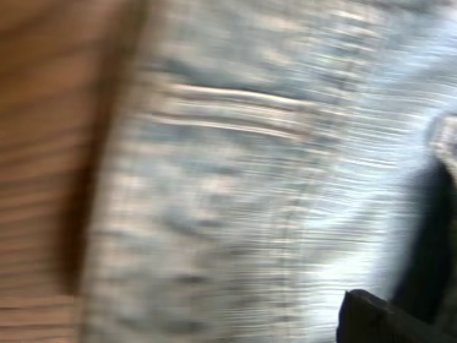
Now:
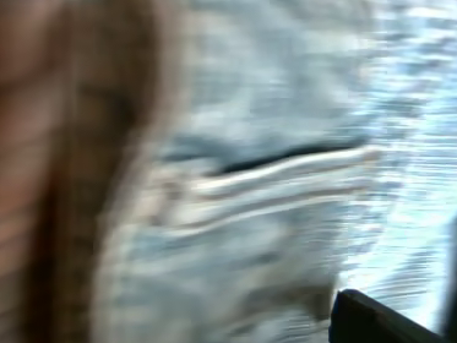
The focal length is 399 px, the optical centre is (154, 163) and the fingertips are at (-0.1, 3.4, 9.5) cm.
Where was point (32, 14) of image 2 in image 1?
[102, 1]
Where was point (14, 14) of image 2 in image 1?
[92, 0]
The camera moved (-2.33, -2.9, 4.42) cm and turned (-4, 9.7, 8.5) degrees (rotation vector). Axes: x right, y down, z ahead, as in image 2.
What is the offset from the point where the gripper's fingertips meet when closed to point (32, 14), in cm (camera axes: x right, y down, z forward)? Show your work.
Match in image 1: (102, 1)
Lens distortion: small
Corrected for the turn = (102, 1) rotated by (4, -9.7, -8.5) degrees = (1, -25)
Parallax in y = -25 - 14 = -39 px
Pixels from centre = -25 - 163 = -188 px
Depth = (focal length * move down - pixels from centre * move ahead) / parallax = (399 * (-2.9) - (-188) * 4.42) / (-39) = (-1157.1 - (-830.96)) / (-39) = -326.14 / (-39) = 8.4 cm
Right of the camera = (x - centre x) * depth / focal length = (32 - 154) * 8.4 / 399 = -2.6 cm
Down from the camera = (y - centre y) * depth / focal length = (14 - 163) * 8.4 / 399 = -3.1 cm
From the fingertips = (right, down, depth) - fingertips = (-2.6, -3.1, 8.4) - (-0.1, 3.4, 9.5) = (-2.5, -6.5, -1.1) cm
Between the fingers? no
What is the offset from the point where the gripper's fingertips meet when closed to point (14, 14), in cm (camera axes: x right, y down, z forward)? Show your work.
Match in image 1: (92, 0)
Lens distortion: small
Corrected for the turn = (92, 0) rotated by (4, -9.7, -8.5) degrees = (-11, -25)
Parallax in y = -25 - 14 = -39 px
Pixels from centre = -25 - 163 = -188 px
Depth = (focal length * move down - pixels from centre * move ahead) / parallax = (399 * (-2.9) - (-188) * 4.42) / (-39) = (-1157.1 - (-830.96)) / (-39) = -326.14 / (-39) = 8.4 cm
Right of the camera = (x - centre x) * depth / focal length = (14 - 154) * 8.4 / 399 = -2.9 cm
Down from the camera = (y - centre y) * depth / focal length = (14 - 163) * 8.4 / 399 = -3.1 cm
From the fingertips = (right, down, depth) - fingertips = (-2.9, -3.1, 8.4) - (-0.1, 3.4, 9.5) = (-2.8, -6.5, -1.1) cm
Between the fingers? no
